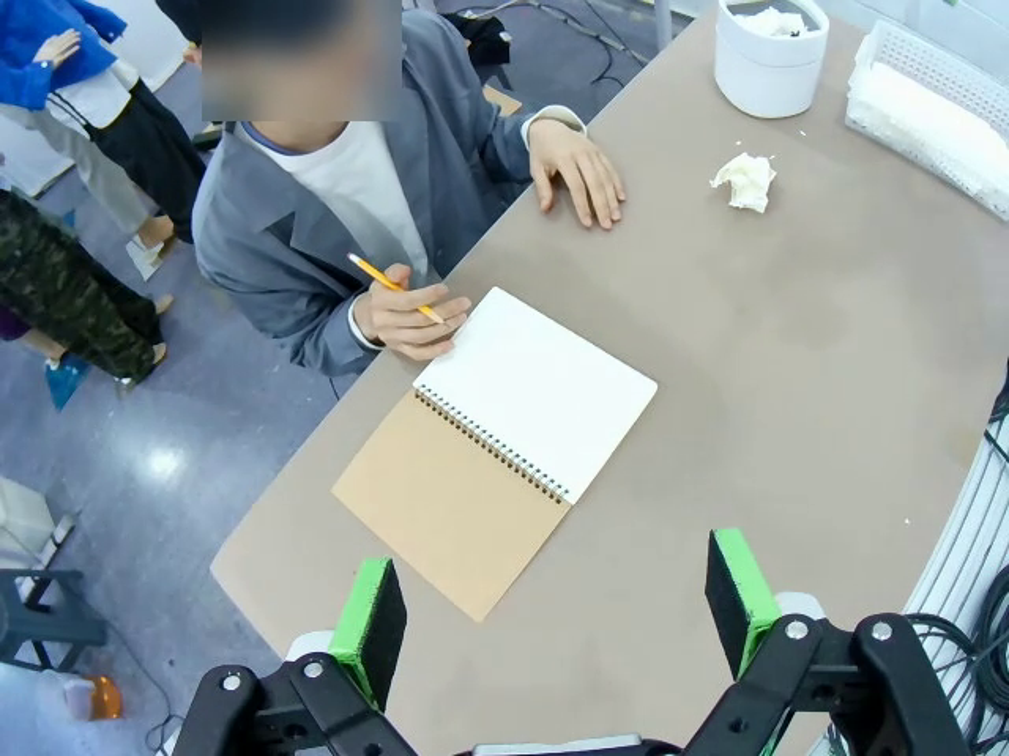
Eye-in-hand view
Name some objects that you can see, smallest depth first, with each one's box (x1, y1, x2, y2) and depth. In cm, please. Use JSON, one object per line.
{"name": "crumpled white paper", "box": [735, 8, 809, 38], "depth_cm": 52.4}
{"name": "spiral notebook", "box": [333, 288, 656, 621], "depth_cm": 55.3}
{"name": "white trash bin", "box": [714, 0, 829, 118], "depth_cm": 56.7}
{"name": "crumpled white paper", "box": [711, 153, 777, 213], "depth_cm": 58.7}
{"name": "orange object", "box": [85, 676, 123, 720], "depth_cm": 135.6}

